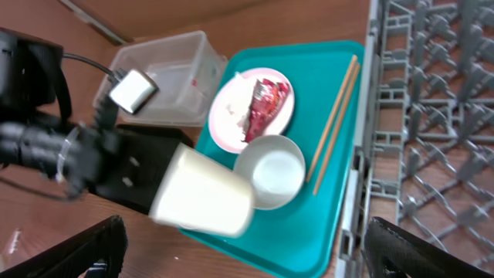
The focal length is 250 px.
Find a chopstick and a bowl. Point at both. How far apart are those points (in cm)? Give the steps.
Chopstick: at (343, 86), depth: about 42.7 cm
Bowl: at (270, 163), depth: about 43.6 cm
Difference across the image: about 18.2 cm
Depth difference = 43.6 - 42.7 = 0.9 cm
Straight-line distance = sqrt(difference across the image^2 + depth difference^2) = sqrt(18.2^2 + 0.9^2) = 18.2 cm
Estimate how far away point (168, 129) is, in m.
0.56
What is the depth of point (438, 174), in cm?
31.9
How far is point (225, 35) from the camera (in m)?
0.66
